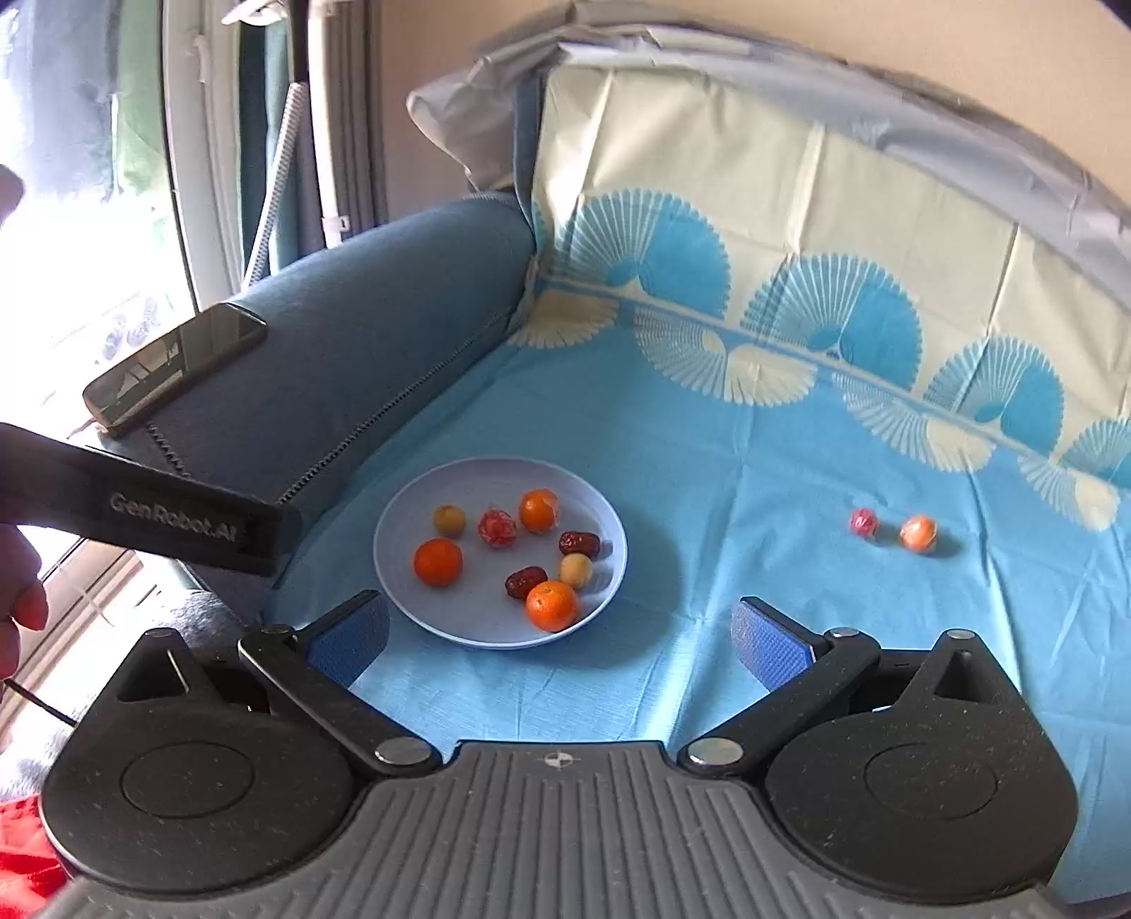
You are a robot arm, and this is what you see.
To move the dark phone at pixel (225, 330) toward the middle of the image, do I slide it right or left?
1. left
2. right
2. right
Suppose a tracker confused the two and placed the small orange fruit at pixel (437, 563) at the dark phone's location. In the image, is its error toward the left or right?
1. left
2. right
1. left
